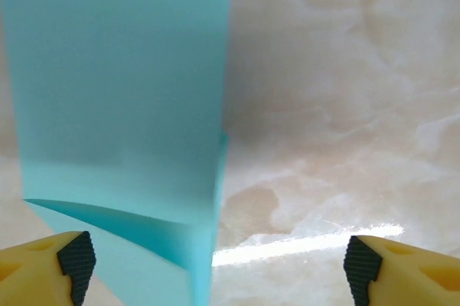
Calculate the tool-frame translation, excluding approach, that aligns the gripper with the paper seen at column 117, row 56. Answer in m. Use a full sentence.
Aligning the claw with the paper seen at column 117, row 56 in gripper coordinates takes 0.045 m to the left and 0.047 m up.

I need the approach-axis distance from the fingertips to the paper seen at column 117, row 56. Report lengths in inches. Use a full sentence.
The paper seen at column 117, row 56 lies ahead of the gripper tips, along the gripper axis, by 2.6 in.

